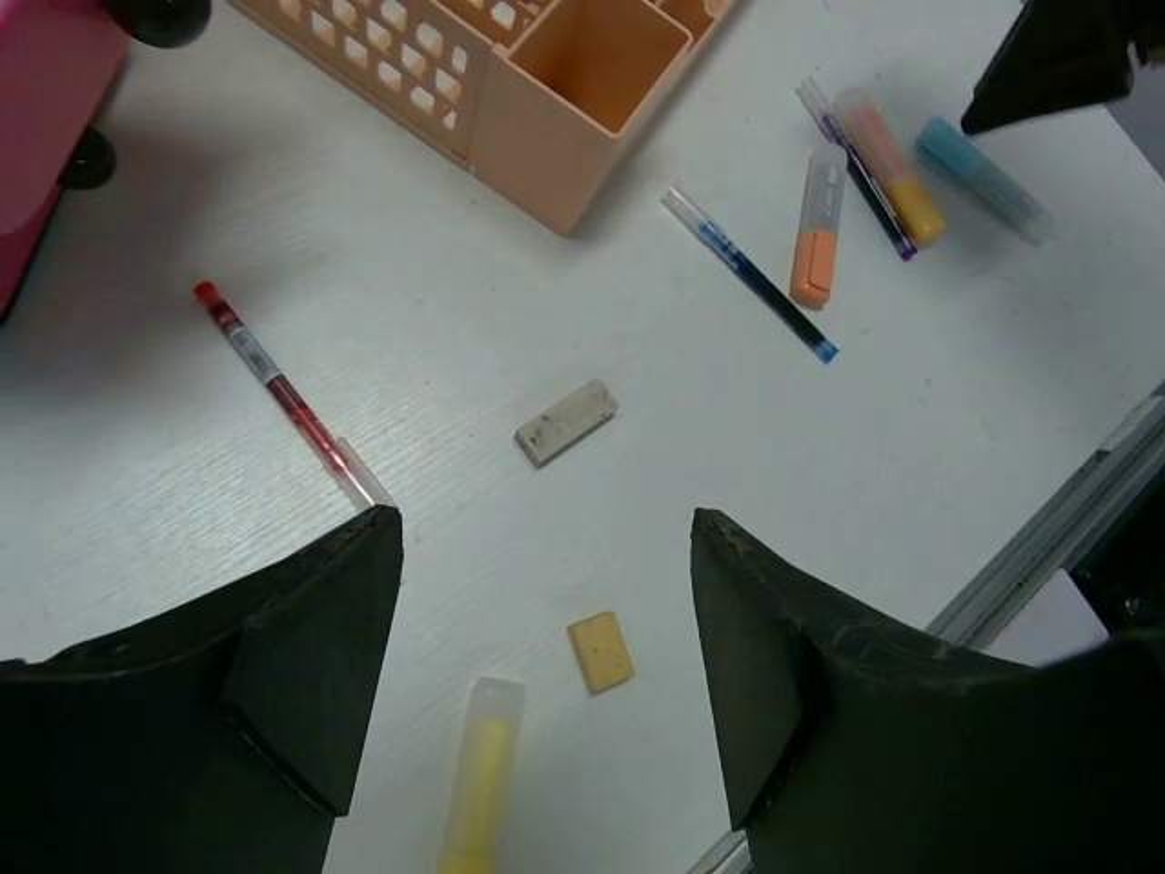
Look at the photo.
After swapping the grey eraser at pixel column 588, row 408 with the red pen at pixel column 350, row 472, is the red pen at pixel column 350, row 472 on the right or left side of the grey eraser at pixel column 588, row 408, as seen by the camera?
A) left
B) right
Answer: B
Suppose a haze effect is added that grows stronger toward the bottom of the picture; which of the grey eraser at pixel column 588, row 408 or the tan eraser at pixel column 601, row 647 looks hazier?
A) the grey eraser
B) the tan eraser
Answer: B
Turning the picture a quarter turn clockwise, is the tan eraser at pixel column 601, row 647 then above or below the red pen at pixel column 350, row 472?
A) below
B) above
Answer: A
